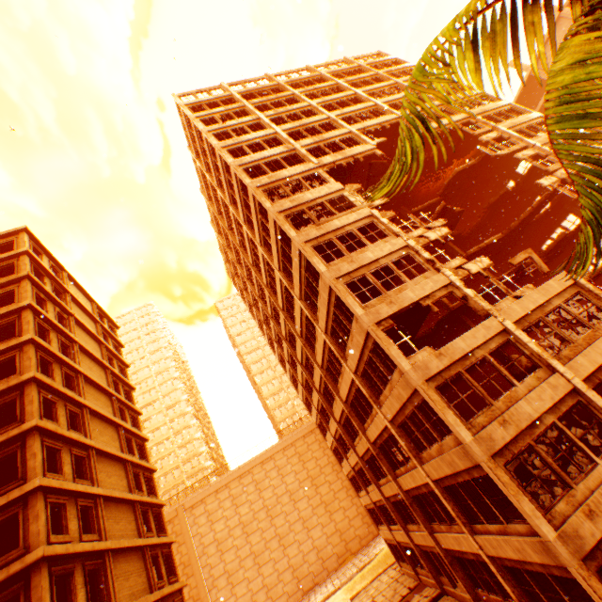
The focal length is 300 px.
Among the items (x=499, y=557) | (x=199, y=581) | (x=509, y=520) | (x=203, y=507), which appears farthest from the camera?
(x=203, y=507)

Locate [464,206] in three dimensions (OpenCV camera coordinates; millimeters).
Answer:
(16113, -9334, 29719)

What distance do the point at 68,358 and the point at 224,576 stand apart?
39925 millimetres

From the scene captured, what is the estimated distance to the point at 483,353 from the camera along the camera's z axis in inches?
482

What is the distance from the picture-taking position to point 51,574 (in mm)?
12703

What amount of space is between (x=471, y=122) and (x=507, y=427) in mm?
24899

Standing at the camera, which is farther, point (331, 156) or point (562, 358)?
point (331, 156)

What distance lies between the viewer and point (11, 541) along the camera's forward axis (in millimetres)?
16312

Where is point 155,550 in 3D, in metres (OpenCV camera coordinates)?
(-10.43, 17.93, 21.61)

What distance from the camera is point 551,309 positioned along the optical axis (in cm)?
1355

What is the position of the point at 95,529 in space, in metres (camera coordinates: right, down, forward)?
(-11.37, 12.62, 16.66)

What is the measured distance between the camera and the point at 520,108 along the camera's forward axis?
26.0 metres

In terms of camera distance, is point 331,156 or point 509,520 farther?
point 331,156

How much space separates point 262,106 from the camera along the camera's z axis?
2730 cm

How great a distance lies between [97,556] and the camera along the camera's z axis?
15875 millimetres

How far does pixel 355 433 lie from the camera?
74.7ft

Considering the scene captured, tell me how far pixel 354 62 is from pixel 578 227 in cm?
2794

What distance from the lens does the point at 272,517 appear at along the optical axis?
4550 cm

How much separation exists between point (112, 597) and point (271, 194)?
79.4 ft

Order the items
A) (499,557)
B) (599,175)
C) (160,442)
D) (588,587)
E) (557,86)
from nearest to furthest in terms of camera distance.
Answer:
(599,175) → (557,86) → (588,587) → (499,557) → (160,442)

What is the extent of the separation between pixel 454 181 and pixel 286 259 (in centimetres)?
1623

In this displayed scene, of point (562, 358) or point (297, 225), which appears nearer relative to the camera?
point (562, 358)

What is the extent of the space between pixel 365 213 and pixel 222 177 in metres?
13.4
